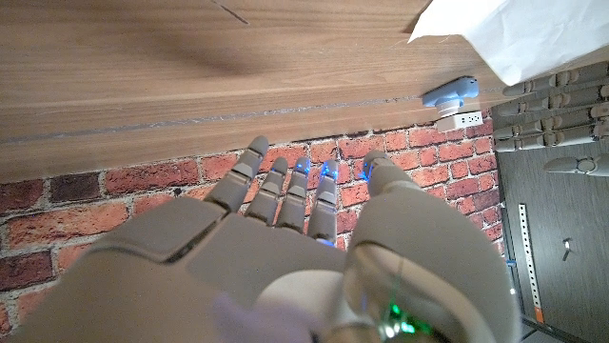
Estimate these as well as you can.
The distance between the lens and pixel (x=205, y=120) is 30.8 centimeters.
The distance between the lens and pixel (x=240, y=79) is 21.8 centimeters.
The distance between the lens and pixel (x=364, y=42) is 20.0 centimeters.
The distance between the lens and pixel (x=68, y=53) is 14.1 centimeters.
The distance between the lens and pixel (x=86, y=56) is 14.7 centimeters.
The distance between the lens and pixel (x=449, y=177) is 81.7 centimeters.
